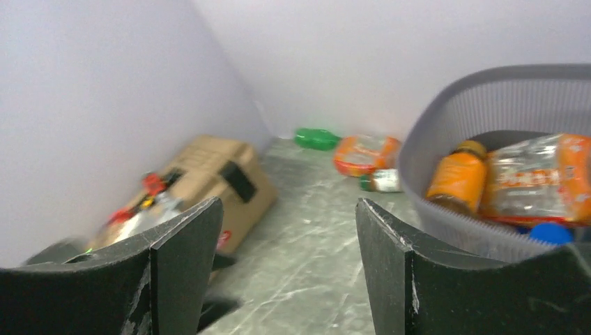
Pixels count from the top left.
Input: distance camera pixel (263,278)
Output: around 27.3 inches
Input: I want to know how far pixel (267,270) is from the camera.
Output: around 27.6 inches
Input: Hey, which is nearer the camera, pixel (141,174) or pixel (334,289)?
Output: pixel (334,289)
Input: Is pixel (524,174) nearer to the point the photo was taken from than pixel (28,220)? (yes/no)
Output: yes
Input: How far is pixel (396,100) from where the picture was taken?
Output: around 27.1 inches
